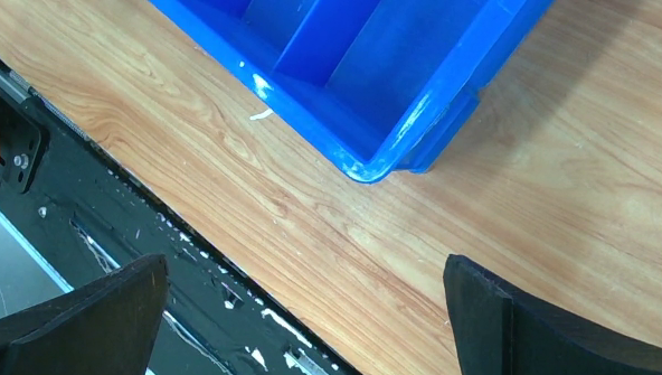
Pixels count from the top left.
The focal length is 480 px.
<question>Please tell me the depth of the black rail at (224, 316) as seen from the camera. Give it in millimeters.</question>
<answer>358</answer>
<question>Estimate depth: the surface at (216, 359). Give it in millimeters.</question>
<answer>357</answer>
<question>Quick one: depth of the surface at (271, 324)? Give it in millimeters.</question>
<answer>339</answer>
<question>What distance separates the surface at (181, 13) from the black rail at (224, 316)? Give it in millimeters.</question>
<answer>215</answer>
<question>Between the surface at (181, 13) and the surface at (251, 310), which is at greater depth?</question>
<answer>surface at (251, 310)</answer>
